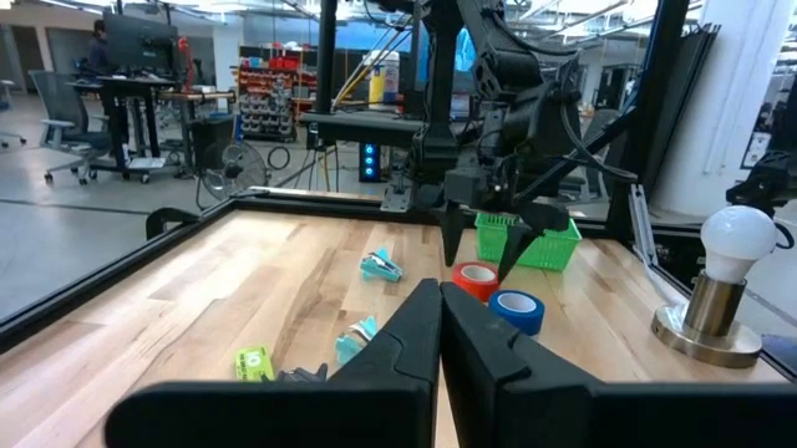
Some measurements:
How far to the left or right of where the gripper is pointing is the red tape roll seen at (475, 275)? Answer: Looks like 0.084 m to the right.
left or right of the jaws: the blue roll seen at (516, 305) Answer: Right!
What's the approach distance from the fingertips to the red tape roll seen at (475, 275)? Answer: 0.383 m in the pointing direction.
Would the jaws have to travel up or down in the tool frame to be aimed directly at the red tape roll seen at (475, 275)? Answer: Move the gripper down.
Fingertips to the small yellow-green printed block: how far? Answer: Around 0.302 m to the small yellow-green printed block.
